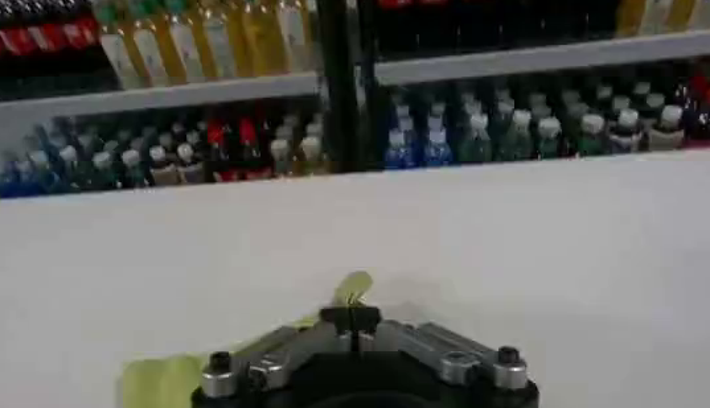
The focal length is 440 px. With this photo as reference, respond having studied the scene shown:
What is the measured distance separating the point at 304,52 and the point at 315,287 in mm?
656

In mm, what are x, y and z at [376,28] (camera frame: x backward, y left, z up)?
(-813, -38, 320)

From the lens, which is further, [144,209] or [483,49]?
[483,49]

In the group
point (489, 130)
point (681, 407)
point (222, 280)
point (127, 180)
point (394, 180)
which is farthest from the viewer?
point (127, 180)

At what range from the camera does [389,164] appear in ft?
3.031

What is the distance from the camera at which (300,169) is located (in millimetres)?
975

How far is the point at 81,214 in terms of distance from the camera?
0.381 meters

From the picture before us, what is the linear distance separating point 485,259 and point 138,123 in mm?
1103

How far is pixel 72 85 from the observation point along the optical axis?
0.916 m

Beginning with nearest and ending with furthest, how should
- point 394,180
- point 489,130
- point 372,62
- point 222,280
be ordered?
point 222,280 → point 394,180 → point 372,62 → point 489,130

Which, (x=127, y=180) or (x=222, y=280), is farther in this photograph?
(x=127, y=180)

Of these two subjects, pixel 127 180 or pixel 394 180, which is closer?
pixel 394 180

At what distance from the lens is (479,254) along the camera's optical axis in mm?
290

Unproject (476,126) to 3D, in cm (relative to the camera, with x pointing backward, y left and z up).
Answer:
(-88.2, -24.0, 15.4)

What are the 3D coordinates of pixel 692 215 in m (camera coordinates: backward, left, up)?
(-0.298, -0.225, -0.008)

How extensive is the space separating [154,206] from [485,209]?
0.277 m

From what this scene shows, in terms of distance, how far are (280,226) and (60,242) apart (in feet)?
0.613

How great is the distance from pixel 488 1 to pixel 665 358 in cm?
71.6

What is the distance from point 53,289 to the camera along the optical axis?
0.992 feet

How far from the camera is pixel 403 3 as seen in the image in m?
0.788

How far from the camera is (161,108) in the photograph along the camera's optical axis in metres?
1.156

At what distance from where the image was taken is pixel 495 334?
236mm

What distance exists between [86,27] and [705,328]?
3.366 feet
